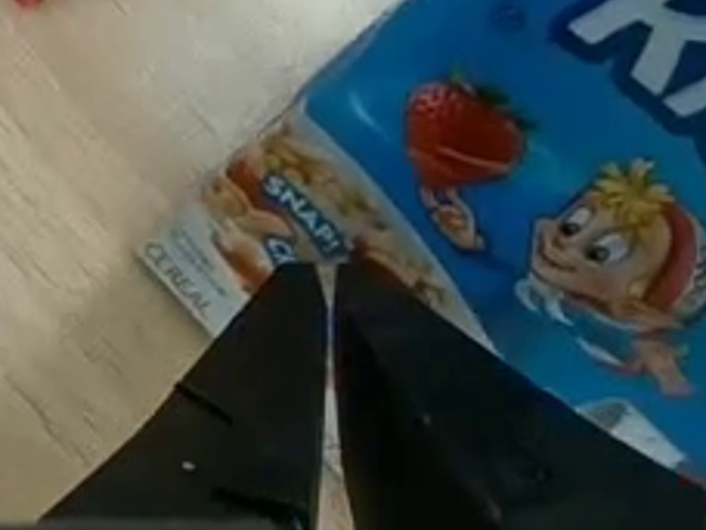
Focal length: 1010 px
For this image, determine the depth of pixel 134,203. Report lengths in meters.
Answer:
0.136 meters
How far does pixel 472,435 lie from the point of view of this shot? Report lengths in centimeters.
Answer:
7.2 centimeters
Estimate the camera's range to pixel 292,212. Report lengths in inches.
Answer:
4.4 inches
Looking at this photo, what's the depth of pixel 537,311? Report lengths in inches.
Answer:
4.0 inches
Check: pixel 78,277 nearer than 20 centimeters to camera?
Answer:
yes
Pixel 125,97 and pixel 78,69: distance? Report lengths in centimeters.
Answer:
0.8 centimeters
